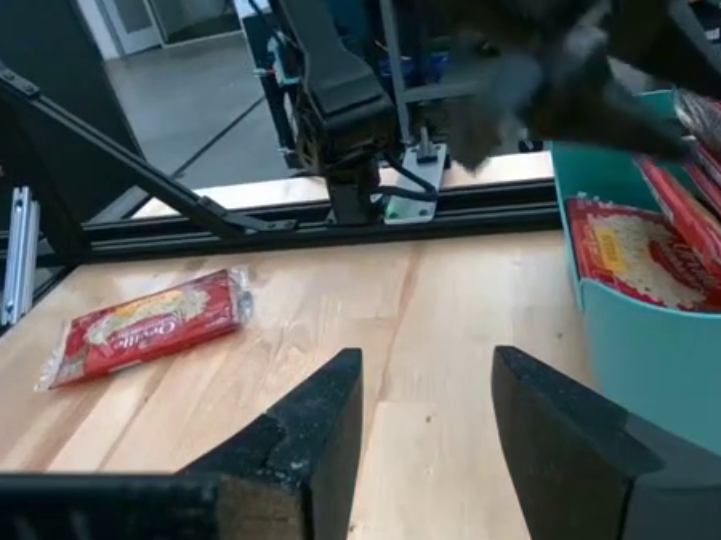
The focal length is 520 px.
Query: If the gripper picked up the teal basket @ 670,354, would it bring it closer to the camera or farther from the camera to place it at the red popcorn packet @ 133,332?
Result: farther
Query: Which horizontal direction does the teal basket @ 670,354 take toward the red popcorn packet in this image, right or left?
Result: left
